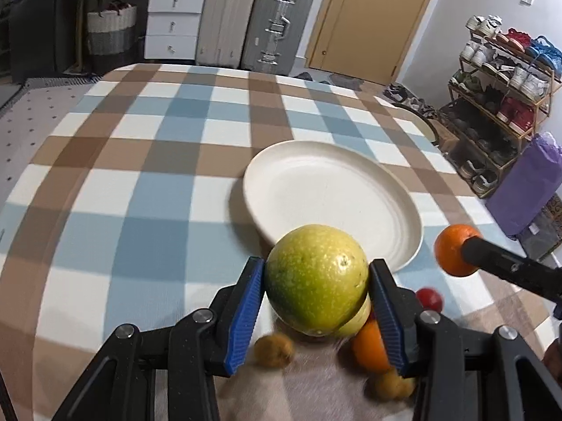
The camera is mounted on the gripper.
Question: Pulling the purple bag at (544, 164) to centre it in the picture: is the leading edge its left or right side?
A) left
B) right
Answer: A

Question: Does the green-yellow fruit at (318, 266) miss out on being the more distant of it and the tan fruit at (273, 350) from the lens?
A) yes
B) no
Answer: A

